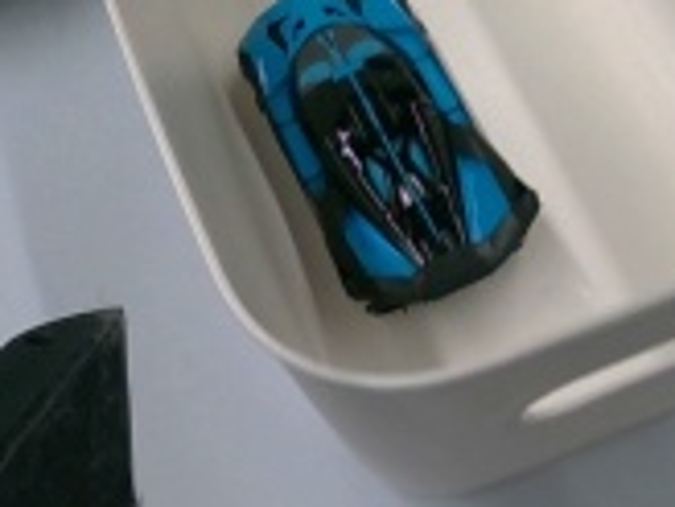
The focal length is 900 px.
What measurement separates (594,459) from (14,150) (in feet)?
0.841

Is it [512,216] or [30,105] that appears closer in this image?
[512,216]

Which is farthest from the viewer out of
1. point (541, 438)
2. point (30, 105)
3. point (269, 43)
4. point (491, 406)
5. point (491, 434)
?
point (30, 105)

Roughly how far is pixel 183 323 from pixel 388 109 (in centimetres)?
10.7

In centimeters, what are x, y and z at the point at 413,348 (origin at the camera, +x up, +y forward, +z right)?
(-3.3, 31.1, 2.7)

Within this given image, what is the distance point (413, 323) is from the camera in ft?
1.034

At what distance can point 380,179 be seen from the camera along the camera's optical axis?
0.300m

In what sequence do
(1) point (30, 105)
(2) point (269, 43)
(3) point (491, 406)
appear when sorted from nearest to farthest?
(3) point (491, 406) → (2) point (269, 43) → (1) point (30, 105)

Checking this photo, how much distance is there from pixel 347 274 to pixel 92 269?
106mm

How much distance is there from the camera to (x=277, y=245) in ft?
1.057

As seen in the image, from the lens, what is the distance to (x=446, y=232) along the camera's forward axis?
288 millimetres

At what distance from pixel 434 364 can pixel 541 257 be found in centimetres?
5.5

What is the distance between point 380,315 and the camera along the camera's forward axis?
317 mm

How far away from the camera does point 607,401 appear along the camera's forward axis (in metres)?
0.242

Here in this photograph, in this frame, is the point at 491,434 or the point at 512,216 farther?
the point at 512,216

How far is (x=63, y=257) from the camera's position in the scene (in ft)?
1.137

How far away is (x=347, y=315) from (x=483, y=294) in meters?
0.049

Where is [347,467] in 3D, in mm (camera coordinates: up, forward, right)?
(-72, 296, 3)

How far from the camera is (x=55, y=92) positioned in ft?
1.252

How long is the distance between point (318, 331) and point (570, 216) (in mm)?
100

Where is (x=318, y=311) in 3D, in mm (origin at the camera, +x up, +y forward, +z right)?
(-21, 322, -7)

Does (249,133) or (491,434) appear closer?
(491,434)

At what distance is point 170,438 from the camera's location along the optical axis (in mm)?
309
